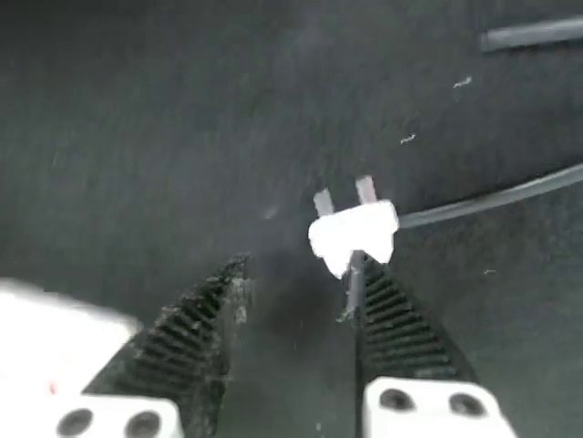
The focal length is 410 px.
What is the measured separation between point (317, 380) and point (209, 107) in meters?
0.11

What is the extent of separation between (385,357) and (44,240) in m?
0.11

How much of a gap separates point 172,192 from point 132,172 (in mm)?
13

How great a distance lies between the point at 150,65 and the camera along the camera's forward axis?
11.1 centimetres

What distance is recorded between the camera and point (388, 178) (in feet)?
0.41

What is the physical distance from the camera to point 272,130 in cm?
11.9

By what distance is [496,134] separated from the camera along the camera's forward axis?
119 mm

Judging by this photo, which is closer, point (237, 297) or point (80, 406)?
point (80, 406)

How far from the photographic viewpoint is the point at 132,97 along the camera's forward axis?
0.376ft

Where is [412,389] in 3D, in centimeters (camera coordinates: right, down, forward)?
(2.3, 3.2, 7.6)

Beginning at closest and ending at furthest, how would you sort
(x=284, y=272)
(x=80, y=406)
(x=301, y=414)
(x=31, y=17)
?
1. (x=80, y=406)
2. (x=31, y=17)
3. (x=284, y=272)
4. (x=301, y=414)

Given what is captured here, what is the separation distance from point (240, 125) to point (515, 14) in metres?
0.08

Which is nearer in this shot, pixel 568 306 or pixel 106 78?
pixel 106 78

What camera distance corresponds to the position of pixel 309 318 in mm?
149

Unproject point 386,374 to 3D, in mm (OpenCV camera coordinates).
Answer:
(20, 32, 82)

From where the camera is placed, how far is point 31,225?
13.3cm

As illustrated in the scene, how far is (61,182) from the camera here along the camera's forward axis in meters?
0.13

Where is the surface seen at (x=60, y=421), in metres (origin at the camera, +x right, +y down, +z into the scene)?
(-0.038, 0.035, 0.070)

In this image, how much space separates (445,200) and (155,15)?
0.319ft

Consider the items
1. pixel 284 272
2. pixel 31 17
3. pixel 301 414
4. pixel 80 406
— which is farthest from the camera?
pixel 301 414

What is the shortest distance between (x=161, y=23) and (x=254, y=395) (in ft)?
0.45

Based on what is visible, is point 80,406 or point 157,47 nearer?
point 80,406

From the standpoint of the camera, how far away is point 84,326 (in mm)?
150
